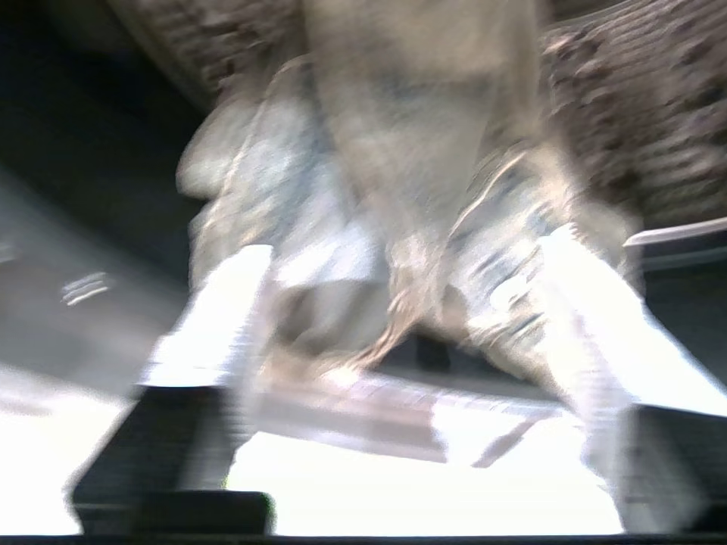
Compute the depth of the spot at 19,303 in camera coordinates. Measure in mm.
That's 226 mm.

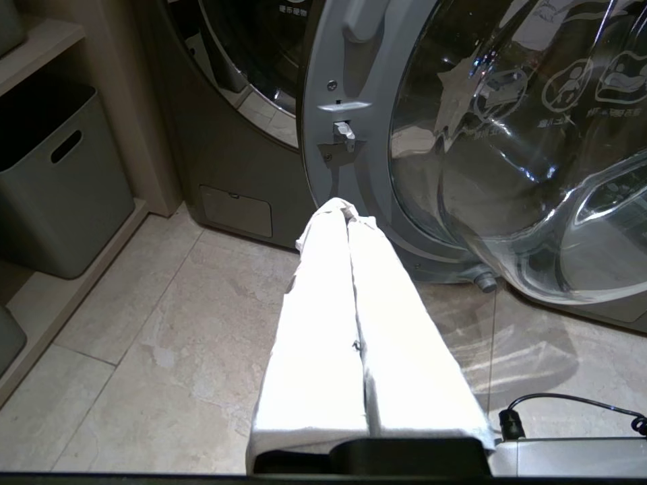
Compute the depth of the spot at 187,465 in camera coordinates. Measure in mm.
That's 731 mm.

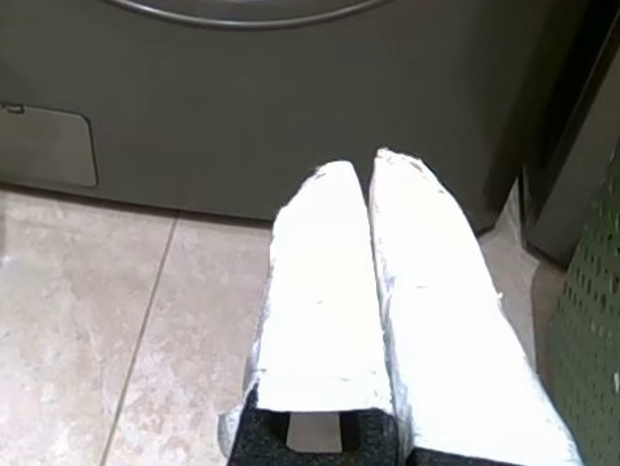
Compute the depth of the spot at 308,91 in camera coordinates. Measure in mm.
That's 840 mm.

